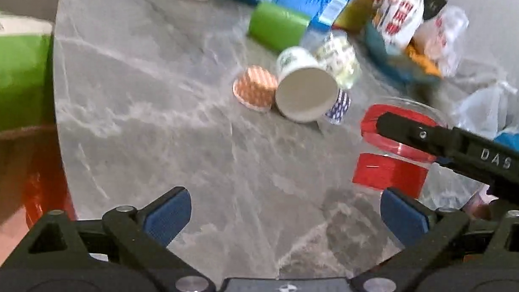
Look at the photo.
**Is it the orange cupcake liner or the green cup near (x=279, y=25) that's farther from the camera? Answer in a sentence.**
Given the orange cupcake liner and the green cup near (x=279, y=25), the farther one from the lens is the green cup.

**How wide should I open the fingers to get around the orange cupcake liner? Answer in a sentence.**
The real-world width of the orange cupcake liner is close to 4.5 cm.

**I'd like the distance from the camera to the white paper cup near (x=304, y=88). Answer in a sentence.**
Looking through the camera, the white paper cup near (x=304, y=88) is about 34.7 cm away.

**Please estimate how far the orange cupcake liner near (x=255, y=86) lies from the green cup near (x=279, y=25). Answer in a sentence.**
Going straight from the orange cupcake liner to the green cup near (x=279, y=25) covers 16.2 cm.

